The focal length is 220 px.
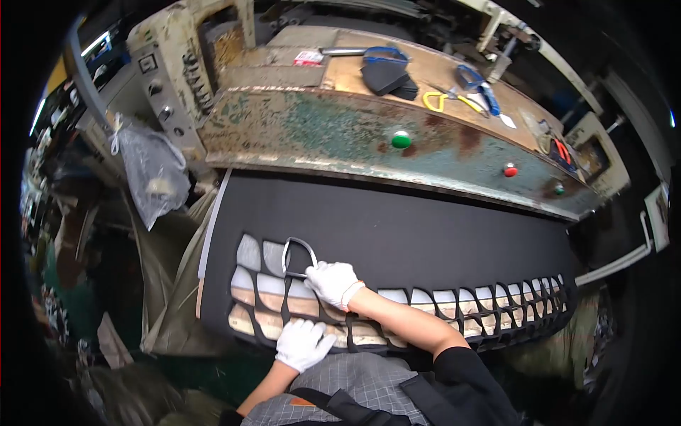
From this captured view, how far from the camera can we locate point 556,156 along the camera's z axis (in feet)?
1.461

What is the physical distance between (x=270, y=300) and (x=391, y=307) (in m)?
0.292

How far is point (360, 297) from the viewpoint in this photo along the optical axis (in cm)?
41.1

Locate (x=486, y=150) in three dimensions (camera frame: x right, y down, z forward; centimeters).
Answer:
(32.0, -15.5, 44.0)

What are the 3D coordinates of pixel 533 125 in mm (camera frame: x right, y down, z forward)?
(628, -314, 517)

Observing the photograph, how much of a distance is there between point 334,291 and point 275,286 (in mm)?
175

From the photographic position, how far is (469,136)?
1.343 ft

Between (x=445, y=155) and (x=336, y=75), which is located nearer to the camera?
(x=336, y=75)

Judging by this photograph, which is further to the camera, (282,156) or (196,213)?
(196,213)

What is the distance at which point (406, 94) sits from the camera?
0.384 metres

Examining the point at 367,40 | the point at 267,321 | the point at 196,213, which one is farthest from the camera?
the point at 196,213

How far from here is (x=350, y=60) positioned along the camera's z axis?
0.436m

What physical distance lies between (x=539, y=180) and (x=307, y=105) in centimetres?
71.4

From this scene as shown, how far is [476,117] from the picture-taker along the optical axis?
0.432 meters

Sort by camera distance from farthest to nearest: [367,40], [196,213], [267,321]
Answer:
[196,213] → [367,40] → [267,321]

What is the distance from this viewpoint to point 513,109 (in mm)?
525

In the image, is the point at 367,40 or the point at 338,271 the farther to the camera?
the point at 367,40

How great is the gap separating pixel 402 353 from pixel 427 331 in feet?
0.509

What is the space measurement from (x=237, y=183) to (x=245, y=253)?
0.636 feet

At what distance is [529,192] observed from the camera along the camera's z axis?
58.1 cm

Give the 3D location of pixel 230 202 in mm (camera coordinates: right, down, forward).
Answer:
(-326, -32, 509)

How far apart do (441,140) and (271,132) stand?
372 millimetres

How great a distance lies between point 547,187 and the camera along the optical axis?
1.777 feet
